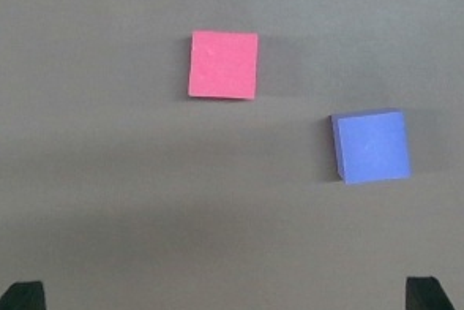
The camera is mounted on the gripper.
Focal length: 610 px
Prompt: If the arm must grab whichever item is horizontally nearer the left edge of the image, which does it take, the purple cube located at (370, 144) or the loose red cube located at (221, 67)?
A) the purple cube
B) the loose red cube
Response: B) the loose red cube

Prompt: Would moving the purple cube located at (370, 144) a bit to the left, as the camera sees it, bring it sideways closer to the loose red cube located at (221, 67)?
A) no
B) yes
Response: B) yes

